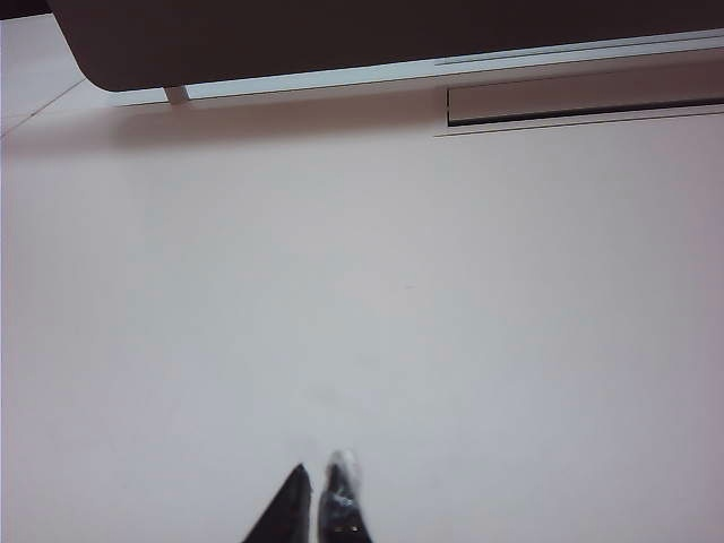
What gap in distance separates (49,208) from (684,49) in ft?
2.049

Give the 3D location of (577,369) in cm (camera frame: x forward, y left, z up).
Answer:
(24.3, -9.8, -4.7)

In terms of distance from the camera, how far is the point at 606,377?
23.7cm

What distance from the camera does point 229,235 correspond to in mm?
372

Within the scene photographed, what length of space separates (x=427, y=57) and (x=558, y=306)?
0.364 meters

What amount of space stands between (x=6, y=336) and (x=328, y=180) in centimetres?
24.4

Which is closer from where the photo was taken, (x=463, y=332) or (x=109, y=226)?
(x=463, y=332)

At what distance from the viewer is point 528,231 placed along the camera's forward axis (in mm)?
330

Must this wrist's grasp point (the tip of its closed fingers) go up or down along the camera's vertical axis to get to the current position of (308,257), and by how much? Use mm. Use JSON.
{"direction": "up", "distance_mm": 45}

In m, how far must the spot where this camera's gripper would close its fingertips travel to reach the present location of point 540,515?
0.134

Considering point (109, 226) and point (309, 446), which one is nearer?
point (309, 446)

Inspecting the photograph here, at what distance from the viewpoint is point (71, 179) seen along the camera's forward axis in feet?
1.587

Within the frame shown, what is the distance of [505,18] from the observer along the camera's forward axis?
50.9cm

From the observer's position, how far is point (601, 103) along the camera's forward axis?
458mm

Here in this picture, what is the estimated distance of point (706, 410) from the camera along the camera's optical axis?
0.218m

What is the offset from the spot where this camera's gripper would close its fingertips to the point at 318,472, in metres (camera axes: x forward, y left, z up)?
(0.124, 0.012, -0.049)

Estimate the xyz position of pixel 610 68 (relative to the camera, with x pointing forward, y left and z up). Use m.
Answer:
(0.514, -0.240, 0.200)

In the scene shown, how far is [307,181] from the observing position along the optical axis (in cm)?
42.1

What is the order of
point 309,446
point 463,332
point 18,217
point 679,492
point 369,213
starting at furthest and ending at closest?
1. point 18,217
2. point 369,213
3. point 463,332
4. point 309,446
5. point 679,492

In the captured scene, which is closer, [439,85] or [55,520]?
[55,520]

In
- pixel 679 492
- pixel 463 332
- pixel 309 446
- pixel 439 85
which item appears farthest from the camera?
pixel 439 85

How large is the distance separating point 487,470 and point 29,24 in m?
1.429

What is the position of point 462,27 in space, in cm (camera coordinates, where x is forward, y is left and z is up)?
(51.9, -9.4, 24.3)

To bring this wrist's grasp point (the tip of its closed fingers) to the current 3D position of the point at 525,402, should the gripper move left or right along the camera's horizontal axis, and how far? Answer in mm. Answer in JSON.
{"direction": "right", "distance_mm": 80}

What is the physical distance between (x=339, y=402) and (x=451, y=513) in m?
0.072

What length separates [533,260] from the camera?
0.306 m

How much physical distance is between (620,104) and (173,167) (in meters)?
0.403
